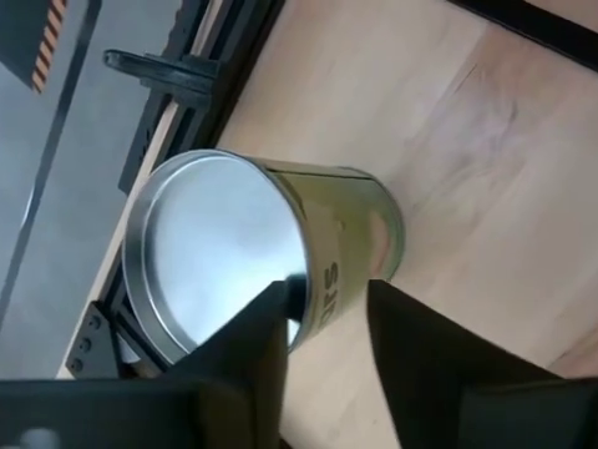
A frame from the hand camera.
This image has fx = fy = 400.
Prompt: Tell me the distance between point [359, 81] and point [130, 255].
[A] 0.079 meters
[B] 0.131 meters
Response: [B]

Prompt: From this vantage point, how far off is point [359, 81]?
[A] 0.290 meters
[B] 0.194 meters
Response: [B]

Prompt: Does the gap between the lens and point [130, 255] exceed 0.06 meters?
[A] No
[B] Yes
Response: [B]

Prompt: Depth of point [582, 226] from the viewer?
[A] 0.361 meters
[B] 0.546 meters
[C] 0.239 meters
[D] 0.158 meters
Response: [D]

